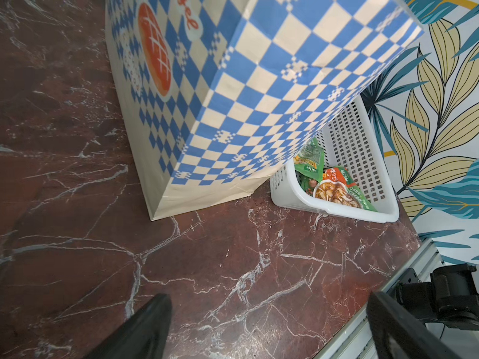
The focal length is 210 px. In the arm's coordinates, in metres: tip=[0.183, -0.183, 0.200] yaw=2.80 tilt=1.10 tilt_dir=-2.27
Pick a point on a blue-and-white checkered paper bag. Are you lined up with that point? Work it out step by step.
Blue-and-white checkered paper bag: pixel (235, 76)
Going straight down, the gripper lands at: (173, 306)
Offset right in the picture: about -0.038 m, after correcting for the viewing angle (in raw pixels, the point is right of the landing spot)
Offset up in the picture: about 0.087 m
Picture right, in the arm's axes = (cos(yaw), sin(yaw)) = (cos(2.80), sin(2.80)) = (-0.942, 0.335)
Picture up, in the arm's axes = (-sin(yaw), cos(yaw)) = (-0.335, -0.942)
Move = offset right * picture right + offset up * picture up = -0.038 * (-0.942, 0.335) + 0.087 * (-0.335, -0.942) = (0.007, -0.095) m
Target = tip + move = (0.183, -0.183) + (0.007, -0.095) = (0.190, -0.278) m
Length of the move = sqrt(0.007^2 + (-0.095)^2) = 0.095 m
Lined up (within 0.02 m)? 0.095 >= 0.02, so no
